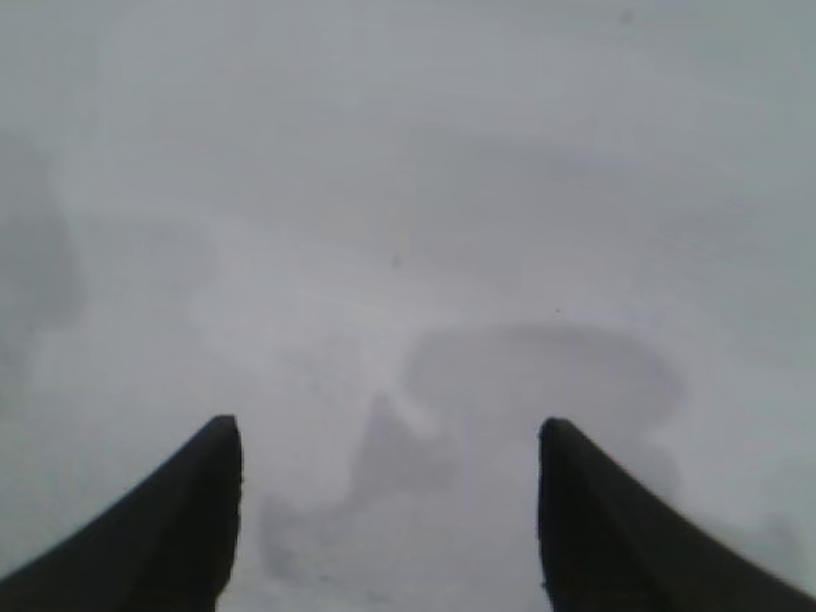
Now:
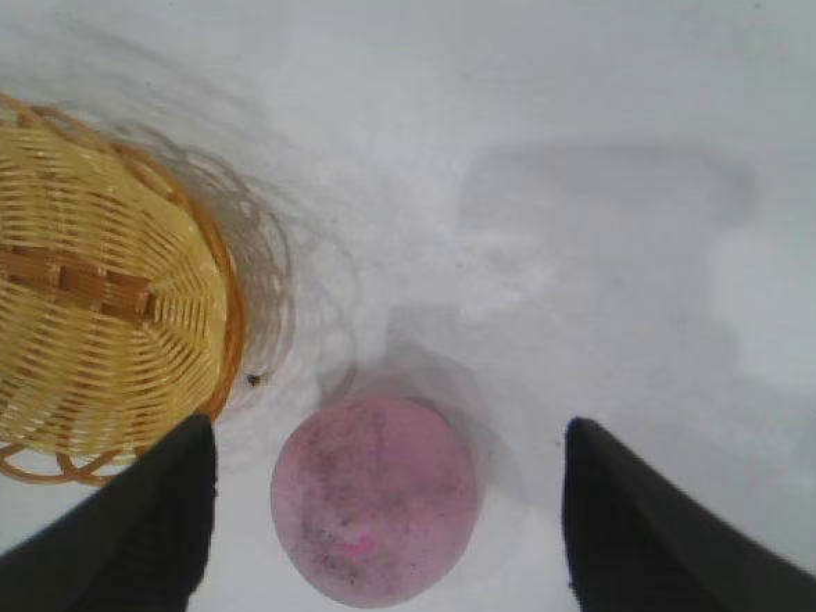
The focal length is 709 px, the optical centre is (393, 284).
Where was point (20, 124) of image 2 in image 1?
out of view
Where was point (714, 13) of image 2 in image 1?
[523, 321]
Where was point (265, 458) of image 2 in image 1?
out of view
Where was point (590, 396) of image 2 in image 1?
out of view
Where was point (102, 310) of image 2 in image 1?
out of view
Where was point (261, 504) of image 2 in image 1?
out of view
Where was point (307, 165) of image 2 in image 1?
hidden
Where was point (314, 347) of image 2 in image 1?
out of view
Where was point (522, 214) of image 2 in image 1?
[382, 522]
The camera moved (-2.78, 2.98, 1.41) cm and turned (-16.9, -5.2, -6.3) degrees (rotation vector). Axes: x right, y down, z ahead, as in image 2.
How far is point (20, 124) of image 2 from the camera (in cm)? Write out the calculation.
Match in image 1: out of view, so can't triangulate
Depth by eye ≈ 25.2 cm
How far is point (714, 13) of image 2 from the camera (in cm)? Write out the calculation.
Match in image 1: (523, 321)
Lens distortion: small
Corrected for the turn = (523, 321) rotated by (16.9, 5.2, 6.3) degrees = (602, 126)
Shift in y = 126 - 13 = 113 px
Pixels from centre = 126 - 284 = -158 px
Depth = (focal length × move down - pixels from centre × move ahead) / shift = (709 × 2.98 - (-158) × 1.41) / 113 = (2112.82 - (-222.78)) / 113 = 2335.6 / 113 = 20.7 cm
